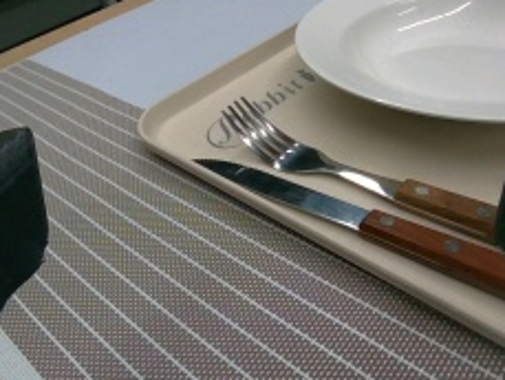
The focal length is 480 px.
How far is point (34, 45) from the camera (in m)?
0.50
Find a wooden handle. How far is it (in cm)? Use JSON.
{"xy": [481, 266], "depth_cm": 17.8}
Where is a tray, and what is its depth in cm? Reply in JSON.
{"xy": [402, 144], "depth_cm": 25.8}
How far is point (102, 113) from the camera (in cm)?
34.2
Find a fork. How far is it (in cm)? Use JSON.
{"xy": [457, 210], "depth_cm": 20.2}
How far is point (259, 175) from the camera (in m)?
0.25
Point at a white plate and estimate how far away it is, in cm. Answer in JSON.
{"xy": [461, 43], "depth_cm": 34.2}
